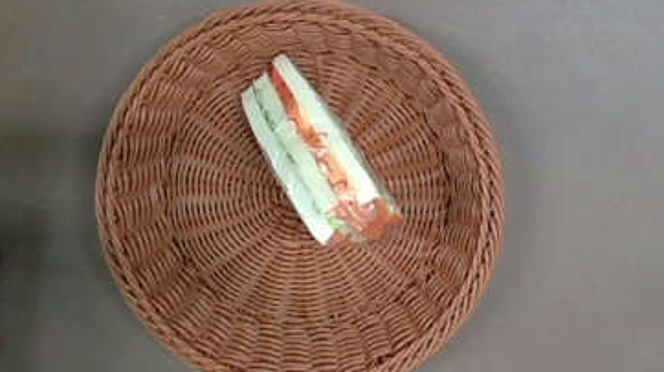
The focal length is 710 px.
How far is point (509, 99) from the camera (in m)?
0.558
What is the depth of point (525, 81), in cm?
55.6
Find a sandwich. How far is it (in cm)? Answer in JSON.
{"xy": [321, 154], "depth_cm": 45.4}
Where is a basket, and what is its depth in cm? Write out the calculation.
Pixel: (204, 290)
Edge pixels: (102, 241), (497, 158)
Size in pixels = sqrt((497 - 102)^2 + (241 - 158)^2) = 404 px
Real size: about 29.1 cm
Depth = focal length * real size / size in pixels = 710 * 29.1 / 404 = 51.1 cm
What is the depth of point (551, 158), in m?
0.563
